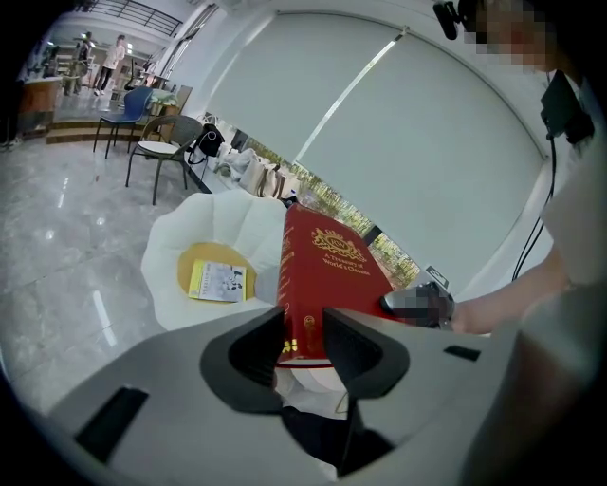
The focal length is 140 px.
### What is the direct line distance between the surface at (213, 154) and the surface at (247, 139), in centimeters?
43.5

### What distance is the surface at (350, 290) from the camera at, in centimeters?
15.0

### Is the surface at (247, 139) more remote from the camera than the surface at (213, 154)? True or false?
true

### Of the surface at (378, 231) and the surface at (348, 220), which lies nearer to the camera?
surface at (378, 231)

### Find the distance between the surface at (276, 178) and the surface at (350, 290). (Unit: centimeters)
114.9

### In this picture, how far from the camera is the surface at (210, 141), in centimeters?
109.6

